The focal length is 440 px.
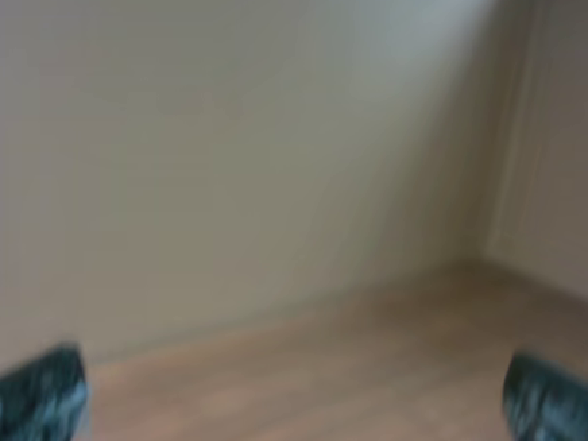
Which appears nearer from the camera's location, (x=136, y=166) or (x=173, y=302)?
(x=136, y=166)

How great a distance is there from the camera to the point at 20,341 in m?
0.604

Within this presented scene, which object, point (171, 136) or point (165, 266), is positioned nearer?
point (171, 136)

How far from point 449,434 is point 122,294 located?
0.503 metres

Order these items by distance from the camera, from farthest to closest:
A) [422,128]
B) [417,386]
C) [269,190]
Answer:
1. [422,128]
2. [269,190]
3. [417,386]

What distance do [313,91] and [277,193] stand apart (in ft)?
0.601

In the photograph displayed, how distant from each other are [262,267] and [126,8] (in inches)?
17.56

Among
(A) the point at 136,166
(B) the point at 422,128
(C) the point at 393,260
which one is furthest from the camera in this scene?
(C) the point at 393,260

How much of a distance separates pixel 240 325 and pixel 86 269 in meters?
0.284

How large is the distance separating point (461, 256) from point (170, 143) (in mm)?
760

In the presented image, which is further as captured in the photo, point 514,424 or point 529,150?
point 529,150

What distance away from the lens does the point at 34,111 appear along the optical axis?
53.9 centimetres

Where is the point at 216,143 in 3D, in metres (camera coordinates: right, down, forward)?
(-0.118, -0.118, 0.671)

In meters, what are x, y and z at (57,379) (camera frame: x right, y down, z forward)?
(-0.046, 0.031, 0.085)

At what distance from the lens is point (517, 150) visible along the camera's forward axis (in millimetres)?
1010

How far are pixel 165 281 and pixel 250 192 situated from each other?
195 millimetres

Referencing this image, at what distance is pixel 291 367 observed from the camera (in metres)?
0.705

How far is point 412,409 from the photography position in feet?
2.046

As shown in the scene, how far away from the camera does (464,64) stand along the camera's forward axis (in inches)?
35.35

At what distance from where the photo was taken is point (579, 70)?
2.880 ft

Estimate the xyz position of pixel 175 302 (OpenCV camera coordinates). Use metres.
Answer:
(-0.190, 0.132, 0.709)

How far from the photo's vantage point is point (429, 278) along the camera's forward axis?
1027 mm

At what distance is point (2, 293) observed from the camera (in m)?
0.575
